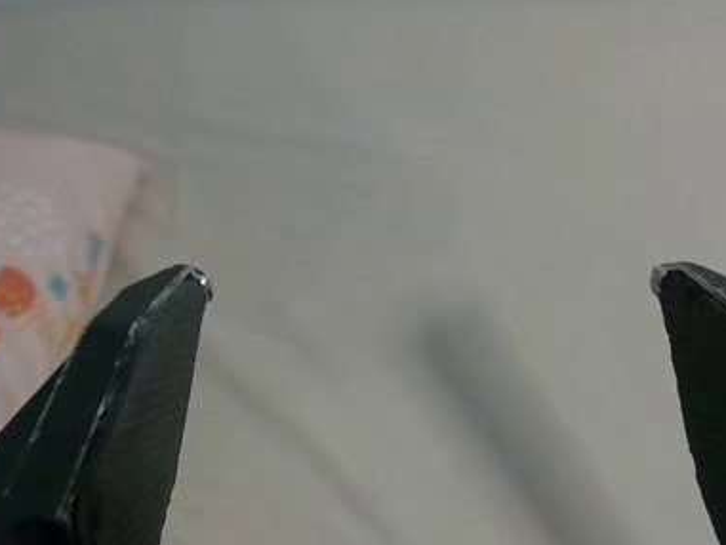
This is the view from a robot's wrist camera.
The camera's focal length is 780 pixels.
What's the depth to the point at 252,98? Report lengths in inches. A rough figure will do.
30 in.
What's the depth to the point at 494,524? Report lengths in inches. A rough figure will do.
18 in.
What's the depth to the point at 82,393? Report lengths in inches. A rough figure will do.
3 in.
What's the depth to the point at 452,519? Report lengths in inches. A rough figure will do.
18 in.
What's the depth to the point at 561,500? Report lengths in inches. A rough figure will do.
19 in.
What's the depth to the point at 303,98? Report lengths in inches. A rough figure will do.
30 in.
